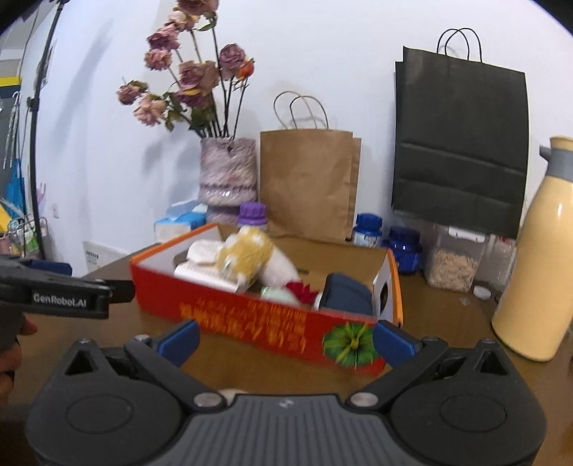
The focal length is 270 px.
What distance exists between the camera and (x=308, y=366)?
261 millimetres

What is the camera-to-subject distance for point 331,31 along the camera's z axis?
0.437 m

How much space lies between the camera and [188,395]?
0.185 ft

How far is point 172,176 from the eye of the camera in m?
0.714

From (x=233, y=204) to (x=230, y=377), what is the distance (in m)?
0.381

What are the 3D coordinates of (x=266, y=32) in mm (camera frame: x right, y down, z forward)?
(-52, -561, 481)

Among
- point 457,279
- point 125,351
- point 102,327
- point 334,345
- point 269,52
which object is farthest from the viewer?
point 269,52

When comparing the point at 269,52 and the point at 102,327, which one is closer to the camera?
the point at 102,327

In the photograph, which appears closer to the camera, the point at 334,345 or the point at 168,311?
the point at 334,345

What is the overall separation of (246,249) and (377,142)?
14.88 inches

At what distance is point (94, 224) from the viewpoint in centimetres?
93.9

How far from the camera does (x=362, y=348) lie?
0.780ft

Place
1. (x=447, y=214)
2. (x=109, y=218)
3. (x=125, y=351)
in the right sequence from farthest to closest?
(x=109, y=218), (x=447, y=214), (x=125, y=351)

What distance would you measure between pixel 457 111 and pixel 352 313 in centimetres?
38.7

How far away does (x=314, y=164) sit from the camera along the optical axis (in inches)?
19.44

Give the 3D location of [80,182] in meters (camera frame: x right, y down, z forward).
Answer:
(-0.940, -0.347, 0.901)

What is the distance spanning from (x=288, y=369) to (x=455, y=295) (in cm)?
36.0

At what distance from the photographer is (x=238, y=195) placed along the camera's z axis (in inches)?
21.23

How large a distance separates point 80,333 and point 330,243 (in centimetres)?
40.6

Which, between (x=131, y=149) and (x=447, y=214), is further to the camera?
(x=131, y=149)

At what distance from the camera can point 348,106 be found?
0.497 metres

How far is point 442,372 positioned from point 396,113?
528 millimetres

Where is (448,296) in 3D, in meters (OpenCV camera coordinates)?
(0.291, 0.069, 0.416)
